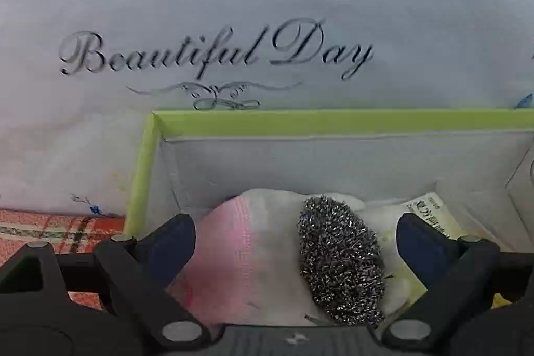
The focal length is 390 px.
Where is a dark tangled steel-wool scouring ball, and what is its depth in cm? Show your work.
Pixel: (342, 266)
Edges: (300, 264), (382, 259)
Size in the image = √((382 − 300)² + (264 − 259)²) = 82 px
True size ≈ 4.6 cm
Depth = focal length × true size ÷ size in the image = 390 × 4.6 ÷ 82 = 21.9 cm
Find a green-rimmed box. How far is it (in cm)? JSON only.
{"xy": [512, 175], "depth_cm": 27.7}
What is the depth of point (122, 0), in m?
0.169
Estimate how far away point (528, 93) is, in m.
0.239
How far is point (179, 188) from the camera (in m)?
0.241
